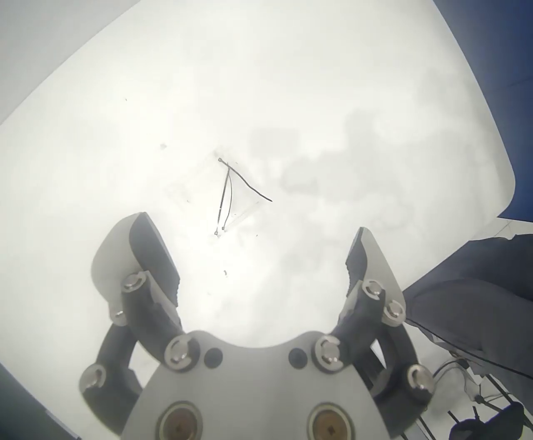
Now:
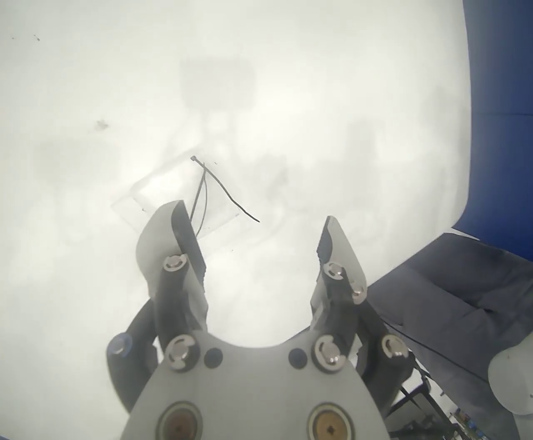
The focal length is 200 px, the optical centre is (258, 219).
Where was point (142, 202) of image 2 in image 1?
[187, 195]
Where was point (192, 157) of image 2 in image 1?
[219, 159]
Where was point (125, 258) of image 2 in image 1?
[174, 242]
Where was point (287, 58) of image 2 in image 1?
[281, 79]
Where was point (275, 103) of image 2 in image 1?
[277, 112]
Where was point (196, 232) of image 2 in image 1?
[226, 219]
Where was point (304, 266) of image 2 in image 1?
[329, 254]
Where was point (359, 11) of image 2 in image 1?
[333, 33]
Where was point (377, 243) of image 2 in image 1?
[410, 229]
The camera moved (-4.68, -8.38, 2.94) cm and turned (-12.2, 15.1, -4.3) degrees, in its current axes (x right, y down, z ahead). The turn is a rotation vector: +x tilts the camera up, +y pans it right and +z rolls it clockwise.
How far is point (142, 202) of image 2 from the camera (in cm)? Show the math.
Same point in image 1: (187, 195)
Lens distortion: small
Without the rotation = (187, 195) rotated by (12.2, -15.1, 4.3) degrees = (117, 134)
Shift in y = 134 - 202 = -68 px
Pixels from centre = 134 - 219 = -85 px
Depth = (focal length * move down - pixels from centre * move ahead) / shift = (200 * (-8.38) - (-85) * 2.94) / (-68) = (-1676 - (-249.9)) / (-68) = -1426.1 / (-68) = 21.0 cm
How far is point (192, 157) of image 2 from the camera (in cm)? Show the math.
Same point in image 1: (219, 159)
Lens distortion: small
Without the rotation = (219, 159) rotated by (12.2, -15.1, 4.3) degrees = (160, 94)
Shift in y = 94 - 157 = -63 px
Pixels from centre = 94 - 219 = -125 px
Depth = (focal length * move down - pixels from centre * move ahead) / shift = (200 * (-8.38) - (-125) * 2.94) / (-63) = (-1676 - (-367.5)) / (-63) = -1308.5 / (-63) = 20.8 cm
